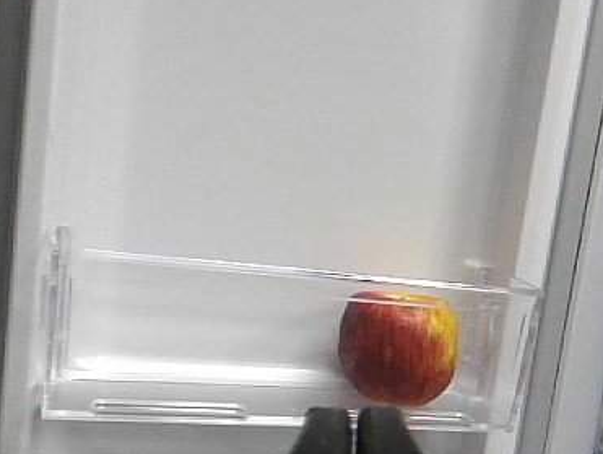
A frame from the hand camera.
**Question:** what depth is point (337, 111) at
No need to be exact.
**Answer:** 51 cm, roughly.

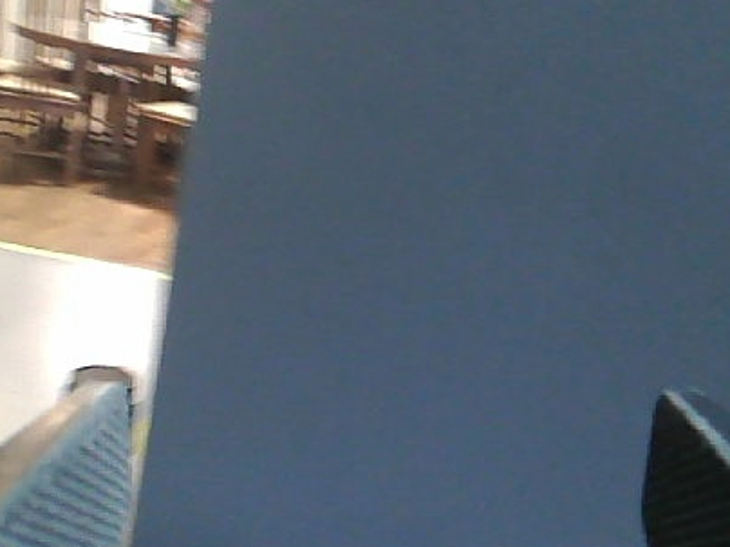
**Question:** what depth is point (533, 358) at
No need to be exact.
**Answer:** 37 cm, roughly.

